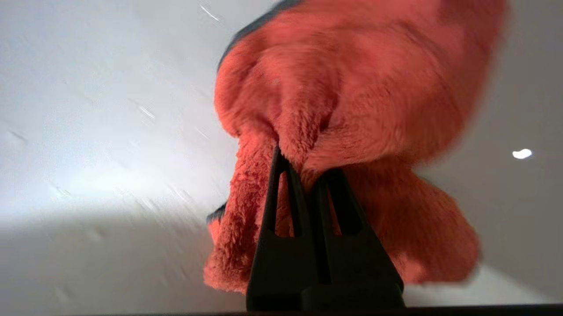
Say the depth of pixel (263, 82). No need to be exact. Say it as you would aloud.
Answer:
Twelve centimetres
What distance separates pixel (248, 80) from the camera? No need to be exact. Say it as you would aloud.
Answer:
Thirteen centimetres
